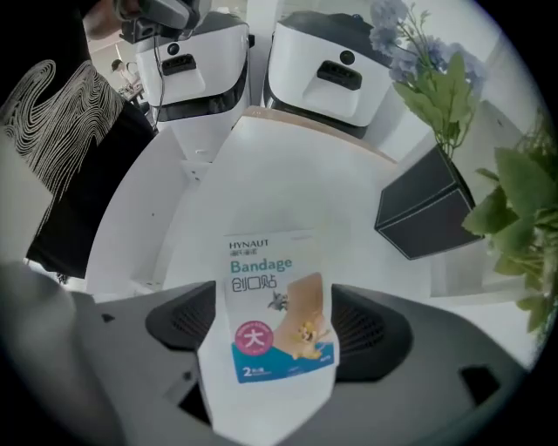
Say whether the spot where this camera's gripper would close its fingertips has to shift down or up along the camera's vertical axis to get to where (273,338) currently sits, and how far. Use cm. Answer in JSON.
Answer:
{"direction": "down", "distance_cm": 4.3}

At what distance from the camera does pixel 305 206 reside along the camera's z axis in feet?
0.520

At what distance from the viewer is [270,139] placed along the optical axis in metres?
0.200

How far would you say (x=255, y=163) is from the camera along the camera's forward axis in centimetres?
17.6

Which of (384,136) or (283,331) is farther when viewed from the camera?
(384,136)

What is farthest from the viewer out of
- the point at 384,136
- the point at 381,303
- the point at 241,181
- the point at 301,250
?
the point at 384,136

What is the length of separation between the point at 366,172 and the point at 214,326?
0.310 meters

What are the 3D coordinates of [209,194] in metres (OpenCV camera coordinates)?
(-0.080, -0.034, 0.152)

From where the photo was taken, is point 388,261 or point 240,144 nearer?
point 388,261

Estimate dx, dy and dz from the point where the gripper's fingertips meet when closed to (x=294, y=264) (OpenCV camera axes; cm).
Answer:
(2.6, -1.4, 1.2)

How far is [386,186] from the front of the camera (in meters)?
0.177

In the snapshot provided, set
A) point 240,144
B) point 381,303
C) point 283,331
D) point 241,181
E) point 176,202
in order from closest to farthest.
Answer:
1. point 381,303
2. point 283,331
3. point 241,181
4. point 240,144
5. point 176,202

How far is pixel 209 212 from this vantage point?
14.4 centimetres

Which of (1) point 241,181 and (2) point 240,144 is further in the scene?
(2) point 240,144

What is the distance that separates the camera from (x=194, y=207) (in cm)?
14.5

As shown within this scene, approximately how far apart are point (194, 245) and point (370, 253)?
8.33 inches

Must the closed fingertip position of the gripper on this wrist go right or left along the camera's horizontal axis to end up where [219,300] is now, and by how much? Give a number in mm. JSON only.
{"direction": "left", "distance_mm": 46}

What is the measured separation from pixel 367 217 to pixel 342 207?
0.141 feet

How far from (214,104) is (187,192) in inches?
17.24

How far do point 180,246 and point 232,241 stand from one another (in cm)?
6.0

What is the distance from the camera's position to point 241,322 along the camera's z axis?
3.66 inches

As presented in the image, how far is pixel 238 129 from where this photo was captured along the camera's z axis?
0.671 feet

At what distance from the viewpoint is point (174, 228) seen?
27.9 centimetres

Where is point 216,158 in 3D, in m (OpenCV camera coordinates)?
(-0.085, -0.095, 0.175)

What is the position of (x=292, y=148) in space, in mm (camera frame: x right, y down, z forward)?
(30, -121, 197)

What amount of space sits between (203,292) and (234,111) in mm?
656

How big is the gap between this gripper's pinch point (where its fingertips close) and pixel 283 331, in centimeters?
4.4
